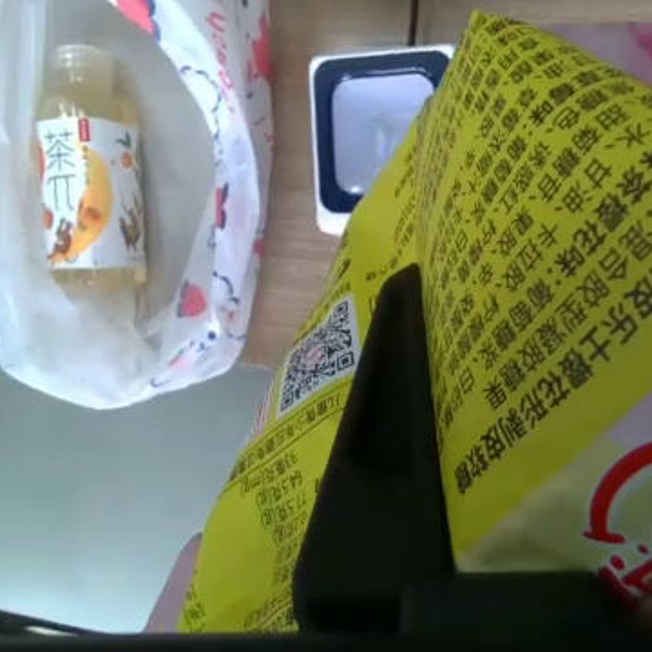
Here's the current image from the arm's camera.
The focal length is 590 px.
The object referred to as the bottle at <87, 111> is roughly 17.8 centimeters long.
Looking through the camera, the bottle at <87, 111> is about 42.6 centimeters away.
